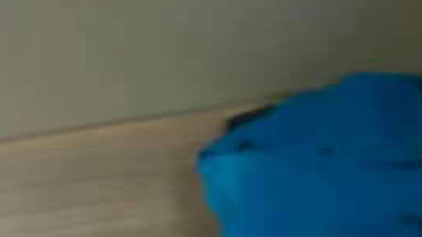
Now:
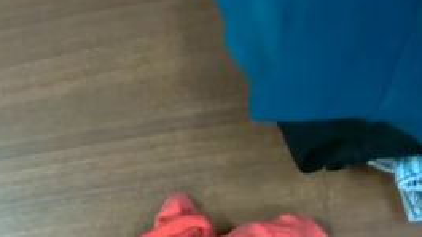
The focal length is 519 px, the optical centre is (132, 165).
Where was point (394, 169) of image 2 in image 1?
out of view
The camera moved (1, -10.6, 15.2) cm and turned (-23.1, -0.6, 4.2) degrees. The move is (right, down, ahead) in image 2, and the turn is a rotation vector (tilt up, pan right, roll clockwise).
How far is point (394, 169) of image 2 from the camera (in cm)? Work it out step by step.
In image 1: out of view, so can't triangulate
Estimated depth ≈ 35.5 cm
